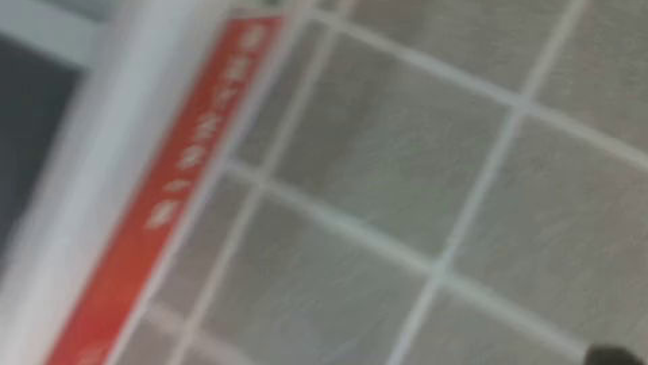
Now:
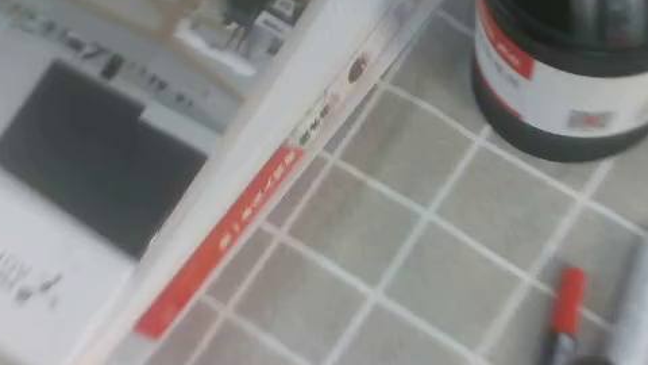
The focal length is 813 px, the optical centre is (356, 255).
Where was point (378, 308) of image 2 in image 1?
[444, 297]
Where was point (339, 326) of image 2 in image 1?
[382, 335]
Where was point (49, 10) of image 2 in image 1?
out of view
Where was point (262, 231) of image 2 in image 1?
[229, 180]
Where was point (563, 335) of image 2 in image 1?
out of view
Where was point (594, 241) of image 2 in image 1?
out of view
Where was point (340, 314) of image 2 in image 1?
[381, 313]
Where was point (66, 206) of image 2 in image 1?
out of view
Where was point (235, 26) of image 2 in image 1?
out of view
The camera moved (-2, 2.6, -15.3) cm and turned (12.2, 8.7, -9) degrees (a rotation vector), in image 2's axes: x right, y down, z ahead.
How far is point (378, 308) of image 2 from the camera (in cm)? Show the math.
Match in image 1: (444, 297)
Lens distortion: small
With the camera's turn undone = (444, 297) rotated by (-12.2, -8.7, 9) degrees = (299, 478)
Parallax in y = 478 - 308 = 170 px
Pixels from centre = 478 - 255 = 223 px
Depth = (focal length × move down - pixels from centre × move ahead) / parallax = (813 × 2.6 - 223 × (-15.3)) / 170 = (2113.8 - (-3411.9)) / 170 = 5525.7 / 170 = 32.5 cm
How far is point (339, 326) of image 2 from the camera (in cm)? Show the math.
Match in image 1: (382, 335)
Lens distortion: small
With the camera's turn undone = (382, 335) rotated by (-12.2, -8.7, 9) degrees = (229, 511)
Parallax in y = 511 - 326 = 185 px
Pixels from centre = 511 - 255 = 256 px
Depth = (focal length × move down - pixels from centre × move ahead) / parallax = (813 × 2.6 - 256 × (-15.3)) / 185 = (2113.8 - (-3916.8)) / 185 = 6030.6 / 185 = 32.6 cm
